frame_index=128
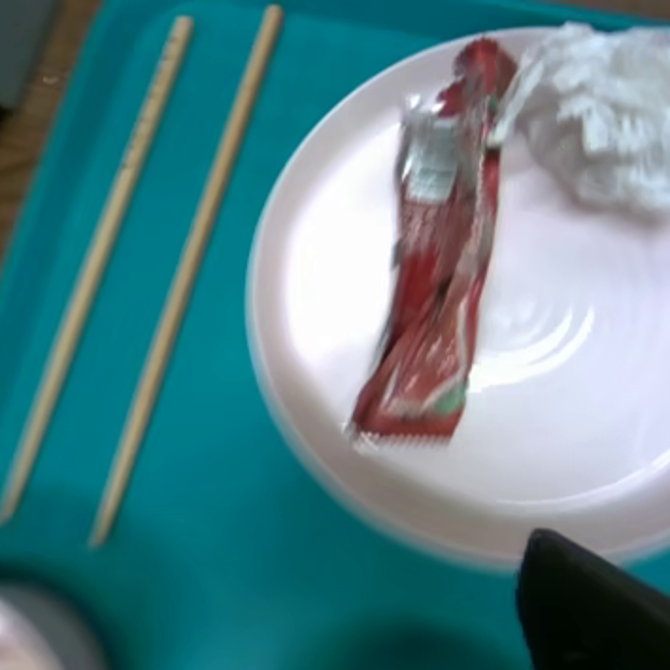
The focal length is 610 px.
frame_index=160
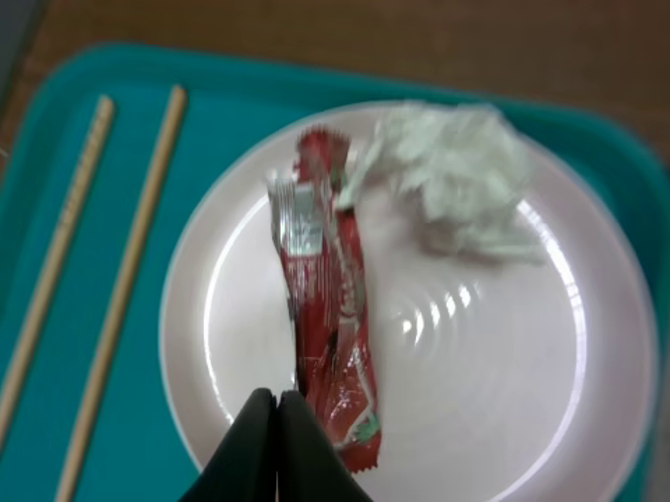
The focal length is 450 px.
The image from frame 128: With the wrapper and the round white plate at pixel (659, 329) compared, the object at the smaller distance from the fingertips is the wrapper.
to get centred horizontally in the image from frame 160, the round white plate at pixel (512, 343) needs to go left.
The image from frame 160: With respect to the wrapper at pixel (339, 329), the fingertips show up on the left side of the frame.
